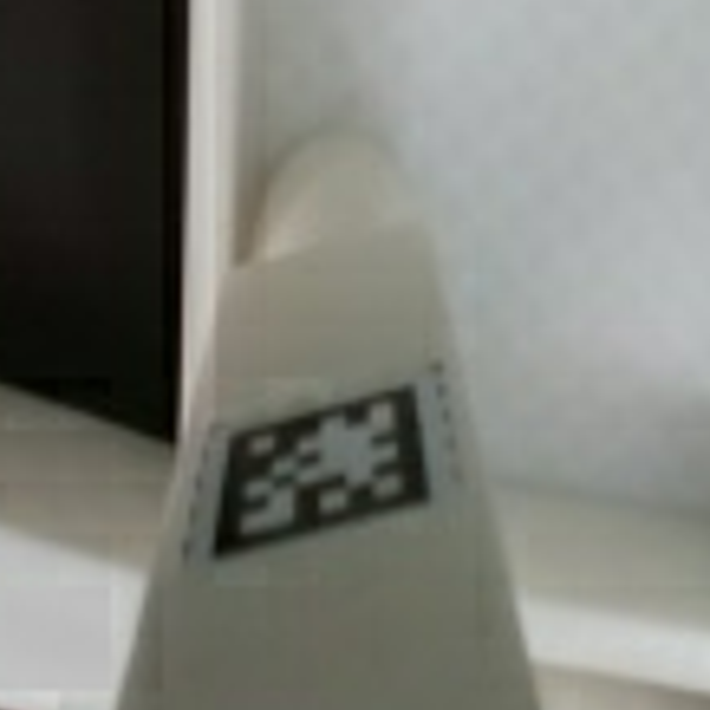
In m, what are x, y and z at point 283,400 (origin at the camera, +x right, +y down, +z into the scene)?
(-0.008, 0.003, 0.119)

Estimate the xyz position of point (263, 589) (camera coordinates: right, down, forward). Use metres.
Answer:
(-0.008, 0.012, 0.089)

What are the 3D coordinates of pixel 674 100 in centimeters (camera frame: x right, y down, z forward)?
(5.7, -2.5, 18.8)

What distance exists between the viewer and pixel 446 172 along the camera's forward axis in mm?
189

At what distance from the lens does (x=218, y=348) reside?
13.6 centimetres

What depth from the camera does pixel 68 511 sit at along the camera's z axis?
176 millimetres

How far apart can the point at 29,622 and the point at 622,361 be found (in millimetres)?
112

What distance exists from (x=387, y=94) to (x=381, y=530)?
9.9 centimetres

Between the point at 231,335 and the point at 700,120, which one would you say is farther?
the point at 700,120

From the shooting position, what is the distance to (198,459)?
0.368ft

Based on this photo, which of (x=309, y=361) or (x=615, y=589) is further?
(x=615, y=589)

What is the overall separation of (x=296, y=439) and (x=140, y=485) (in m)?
0.082

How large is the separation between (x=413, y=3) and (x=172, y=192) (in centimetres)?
4.7

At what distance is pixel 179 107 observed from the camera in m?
0.186

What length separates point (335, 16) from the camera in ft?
0.597

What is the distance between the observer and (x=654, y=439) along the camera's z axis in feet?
0.660

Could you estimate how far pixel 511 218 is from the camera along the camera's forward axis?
191 mm

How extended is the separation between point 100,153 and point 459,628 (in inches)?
4.87

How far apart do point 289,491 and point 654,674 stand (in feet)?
0.327

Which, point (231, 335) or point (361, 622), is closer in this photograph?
point (361, 622)

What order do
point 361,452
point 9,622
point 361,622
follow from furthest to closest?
point 9,622 > point 361,452 > point 361,622

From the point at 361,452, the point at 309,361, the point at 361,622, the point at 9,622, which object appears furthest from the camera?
the point at 9,622

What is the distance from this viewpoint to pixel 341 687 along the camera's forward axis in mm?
77
